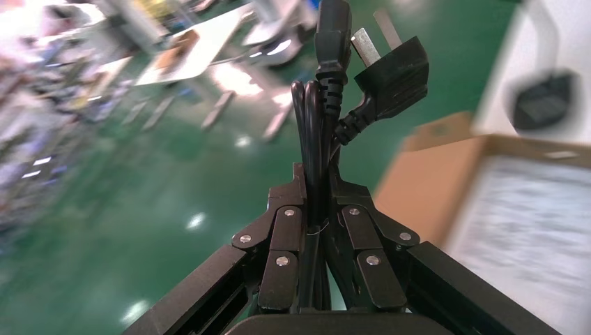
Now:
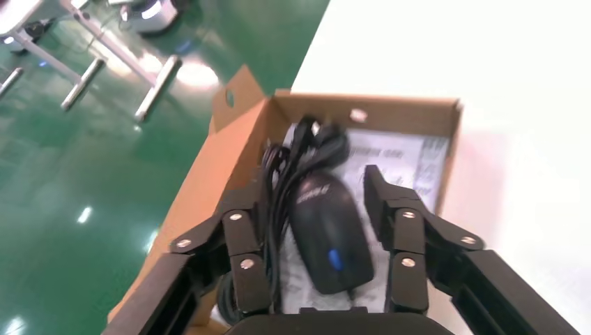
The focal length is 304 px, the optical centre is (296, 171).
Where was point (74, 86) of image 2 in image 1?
[212, 112]
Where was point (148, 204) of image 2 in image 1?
hidden
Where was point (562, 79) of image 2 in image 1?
out of view
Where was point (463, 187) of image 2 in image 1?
out of view
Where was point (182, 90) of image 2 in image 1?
hidden
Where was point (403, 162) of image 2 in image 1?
out of view
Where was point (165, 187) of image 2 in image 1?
hidden
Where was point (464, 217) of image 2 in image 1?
out of view
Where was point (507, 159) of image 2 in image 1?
out of view
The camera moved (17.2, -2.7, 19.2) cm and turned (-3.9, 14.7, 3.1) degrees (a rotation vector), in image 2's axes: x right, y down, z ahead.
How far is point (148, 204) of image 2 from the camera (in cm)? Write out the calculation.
Same point in image 1: hidden, so can't triangulate
Estimated depth ≈ 147.8 cm
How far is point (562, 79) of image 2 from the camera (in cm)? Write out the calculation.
Same point in image 1: out of view, so can't triangulate
Estimated depth ≈ 25.3 cm
